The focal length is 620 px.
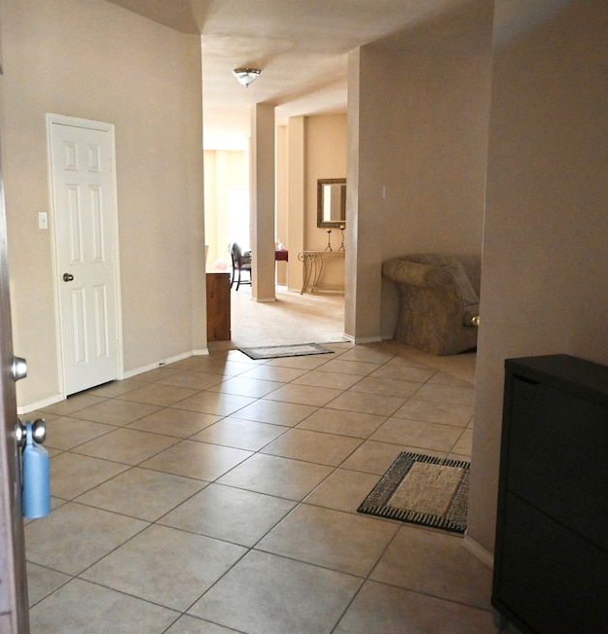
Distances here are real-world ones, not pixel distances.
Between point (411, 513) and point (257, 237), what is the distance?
6536 mm

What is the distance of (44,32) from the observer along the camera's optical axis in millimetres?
4049

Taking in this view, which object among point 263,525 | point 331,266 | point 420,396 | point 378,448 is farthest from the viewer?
point 331,266

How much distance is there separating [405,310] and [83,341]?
10.4ft

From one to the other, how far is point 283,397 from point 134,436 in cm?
118

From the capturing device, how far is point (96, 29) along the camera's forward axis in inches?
176

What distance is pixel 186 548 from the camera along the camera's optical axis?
2432mm

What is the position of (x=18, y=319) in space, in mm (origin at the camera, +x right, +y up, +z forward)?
(-1839, -16, 4011)

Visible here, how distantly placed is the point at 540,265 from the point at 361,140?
4.26m

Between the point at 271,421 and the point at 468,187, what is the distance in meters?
3.90

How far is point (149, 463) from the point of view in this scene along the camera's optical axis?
10.7 feet

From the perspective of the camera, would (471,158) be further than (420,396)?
Yes

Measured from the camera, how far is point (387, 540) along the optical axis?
251 centimetres

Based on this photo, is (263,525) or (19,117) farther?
(19,117)

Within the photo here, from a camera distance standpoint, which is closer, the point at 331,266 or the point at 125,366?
the point at 125,366

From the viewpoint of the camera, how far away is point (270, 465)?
323 centimetres

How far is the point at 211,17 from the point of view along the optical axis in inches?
196

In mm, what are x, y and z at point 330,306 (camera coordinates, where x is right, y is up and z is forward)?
(371, 144, 8790)

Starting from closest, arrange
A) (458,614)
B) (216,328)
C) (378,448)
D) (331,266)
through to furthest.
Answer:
(458,614) → (378,448) → (216,328) → (331,266)

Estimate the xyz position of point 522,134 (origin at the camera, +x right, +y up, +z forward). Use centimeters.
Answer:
(72, 60, 206)

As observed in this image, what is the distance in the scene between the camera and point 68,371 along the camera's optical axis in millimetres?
4421

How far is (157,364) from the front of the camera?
534 cm

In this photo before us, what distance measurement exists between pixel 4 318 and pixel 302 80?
6997 millimetres
